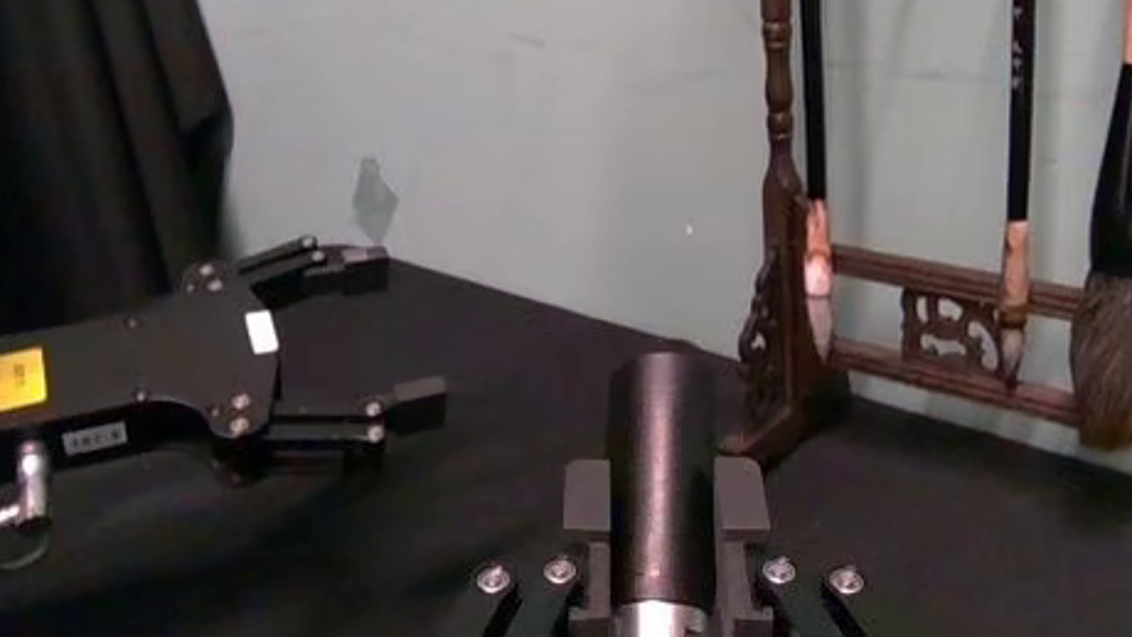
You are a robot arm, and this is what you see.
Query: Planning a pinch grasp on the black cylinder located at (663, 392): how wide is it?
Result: About 1.6 centimeters.
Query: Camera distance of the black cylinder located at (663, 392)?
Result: About 16.4 centimeters.
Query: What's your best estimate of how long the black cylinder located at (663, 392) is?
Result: About 4.1 centimeters.
